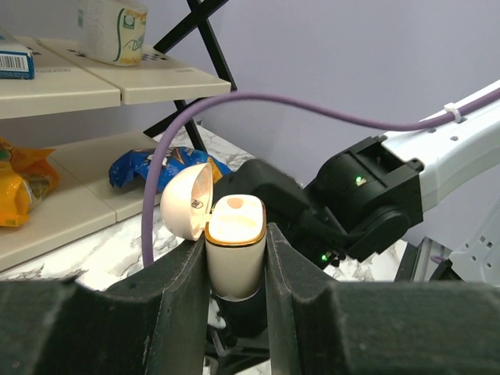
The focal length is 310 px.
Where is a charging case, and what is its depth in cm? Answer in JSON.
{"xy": [233, 226], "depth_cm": 11.4}
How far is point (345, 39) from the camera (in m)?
0.706
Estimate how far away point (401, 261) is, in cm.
65.7
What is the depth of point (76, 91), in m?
0.362
